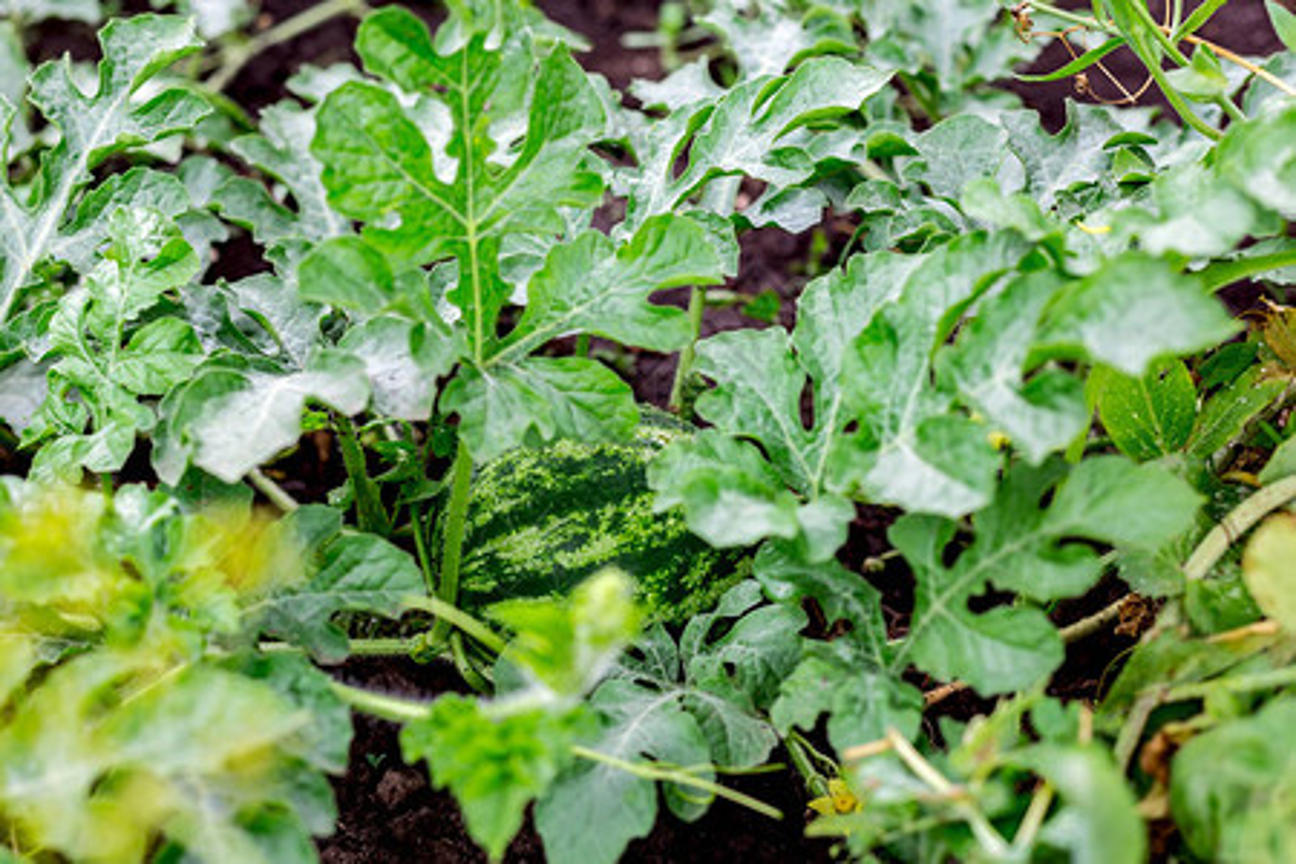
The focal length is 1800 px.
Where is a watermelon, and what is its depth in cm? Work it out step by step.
Pixel: (588, 528)
Endpoints: (468, 514), (741, 554)
Span in the image = √((741 − 468)² + (554 − 514)²) = 276 px
True span ≈ 16.9 cm
Distance from the camera = focal length × true span ÷ span in the image = 1800 × 16.9 ÷ 276 = 110.2 cm
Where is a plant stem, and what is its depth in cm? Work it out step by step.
Pixel: (675, 779)
Endpoints: (571, 750), (781, 813)
Span in the image = √((781 − 571)² + (813 − 750)²) = 219 px
True span ≈ 11.1 cm
Distance from the camera = focal length × true span ÷ span in the image = 1800 × 11.1 ÷ 219 = 91.2 cm
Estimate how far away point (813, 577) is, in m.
0.984
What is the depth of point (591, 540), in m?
1.098
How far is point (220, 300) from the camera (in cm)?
112.2
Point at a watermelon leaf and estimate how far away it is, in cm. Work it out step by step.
Pixel: (1029, 565)
Endpoints: (891, 666), (1164, 470)
Span in the image = √((1164 − 891)² + (666 − 470)²) = 336 px
True span ≈ 16.9 cm
Distance from the camera = focal length × true span ÷ span in the image = 1800 × 16.9 ÷ 336 = 90.5 cm
